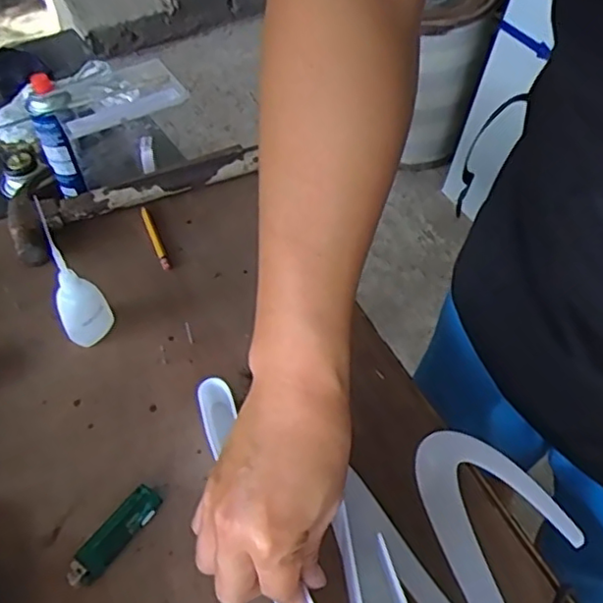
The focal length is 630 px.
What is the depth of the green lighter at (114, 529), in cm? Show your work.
Edge pixels: (155, 490), (70, 584)
Real span ≈ 9.3 cm
Apparent span = √((155 − 70)² + (584 − 490)²) = 127 px
Distance from the camera = focal length × real span / apparent span = 630 × 9.3 / 127 = 46.1 cm
